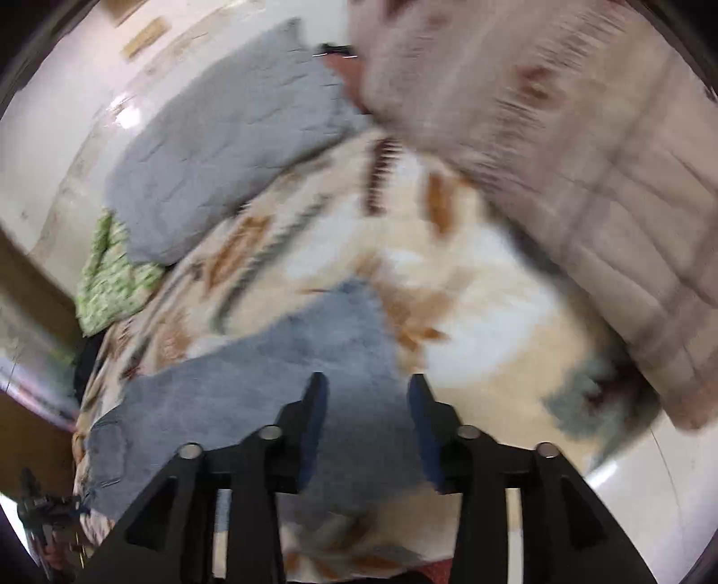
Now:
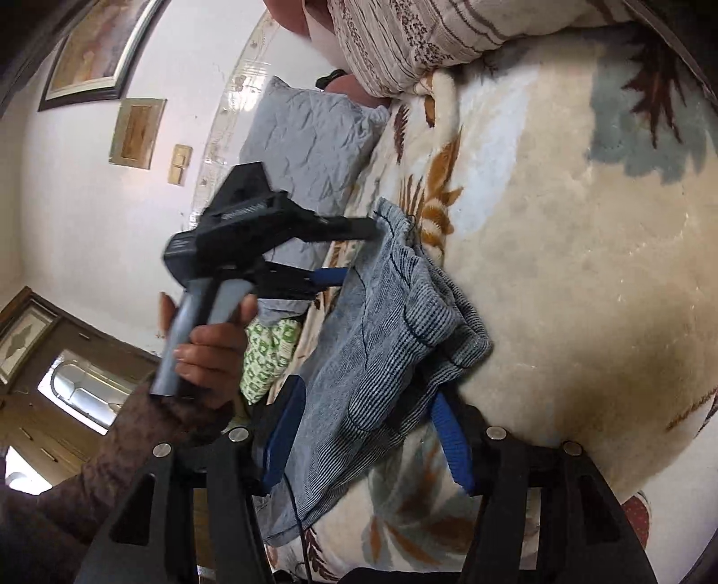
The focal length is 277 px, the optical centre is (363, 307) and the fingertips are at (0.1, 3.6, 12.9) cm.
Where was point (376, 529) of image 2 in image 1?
[296, 560]
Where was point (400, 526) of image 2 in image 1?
[321, 557]
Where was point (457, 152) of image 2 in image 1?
[456, 298]
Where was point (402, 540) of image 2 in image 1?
[324, 568]
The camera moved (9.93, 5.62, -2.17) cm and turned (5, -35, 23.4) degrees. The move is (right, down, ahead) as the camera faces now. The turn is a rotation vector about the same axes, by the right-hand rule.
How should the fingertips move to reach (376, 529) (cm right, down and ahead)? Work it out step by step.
Match in image 1: (296, 560)
Lens distortion: too large to triangulate
Estimated depth ≈ 12.8 cm
Right of the camera ≈ 0.8 cm
Down from the camera ≈ 13.4 cm
Offset = (right, down, depth) − fingertips = (0.8, 13.4, 12.8) − (0.1, 3.6, 12.9) = (0.7, 9.8, -0.1) cm
Between the fingers? no
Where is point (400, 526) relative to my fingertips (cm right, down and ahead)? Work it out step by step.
Match in image 1: (321, 557)
Lens distortion: too large to triangulate
Estimated depth ≈ 11.3 cm
Right of the camera ≈ 1.9 cm
Down from the camera ≈ 11.7 cm
Offset = (right, down, depth) − fingertips = (1.9, 11.7, 11.3) − (0.1, 3.6, 12.9) = (1.8, 8.1, -1.6) cm
Between the fingers? no
